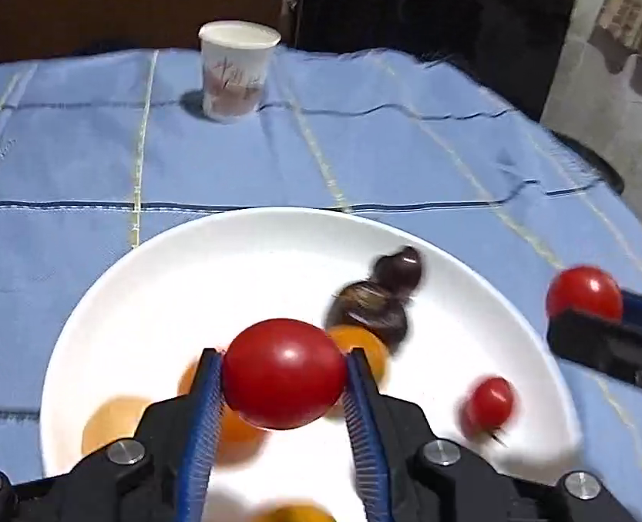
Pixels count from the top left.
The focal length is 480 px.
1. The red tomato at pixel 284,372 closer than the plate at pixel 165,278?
yes
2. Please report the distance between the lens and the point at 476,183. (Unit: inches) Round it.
18 in
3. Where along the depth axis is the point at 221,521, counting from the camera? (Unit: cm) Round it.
17 cm
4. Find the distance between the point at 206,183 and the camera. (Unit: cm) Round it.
36 cm
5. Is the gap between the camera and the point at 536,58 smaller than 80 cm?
no
